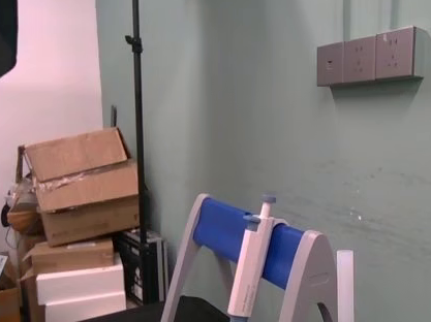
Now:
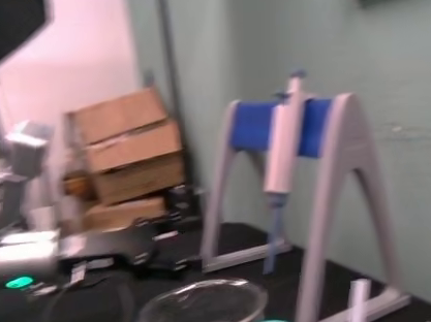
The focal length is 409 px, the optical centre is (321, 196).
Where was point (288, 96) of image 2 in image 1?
[257, 222]
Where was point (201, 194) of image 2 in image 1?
[157, 242]
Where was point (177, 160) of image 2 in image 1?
[134, 203]
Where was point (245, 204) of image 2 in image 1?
[201, 258]
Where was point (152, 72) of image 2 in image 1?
[117, 108]
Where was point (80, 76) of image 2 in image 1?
[38, 103]
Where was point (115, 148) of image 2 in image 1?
[68, 187]
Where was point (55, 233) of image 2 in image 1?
out of view
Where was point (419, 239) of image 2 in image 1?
out of view
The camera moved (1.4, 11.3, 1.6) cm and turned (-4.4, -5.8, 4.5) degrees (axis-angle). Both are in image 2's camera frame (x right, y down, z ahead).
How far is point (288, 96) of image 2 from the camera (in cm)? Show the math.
In image 1: (257, 222)
Lens distortion: small
Without the rotation = (257, 222) rotated by (4.4, 5.8, -4.5) degrees = (300, 194)
Shift in y = 194 - 96 = 98 px
Pixels from centre = 194 - 196 = -2 px
Depth = (focal length × move down - pixels from centre × move ahead) / shift = (409 × 11.3 - (-2) × 1.6) / 98 = (4621.7 - (-3.2)) / 98 = 4624.9 / 98 = 47.2 cm
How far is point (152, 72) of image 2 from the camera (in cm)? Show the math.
In image 1: (117, 108)
Lens distortion: small
Without the rotation = (117, 108) rotated by (4.4, 5.8, -4.5) degrees = (156, 94)
Shift in y = 94 - 72 = 22 px
Pixels from centre = 94 - 196 = -102 px
Depth = (focal length × move down - pixels from centre × move ahead) / shift = (409 × 11.3 - (-102) × 1.6) / 22 = (4621.7 - (-163.2)) / 22 = 4784.9 / 22 = 217.5 cm
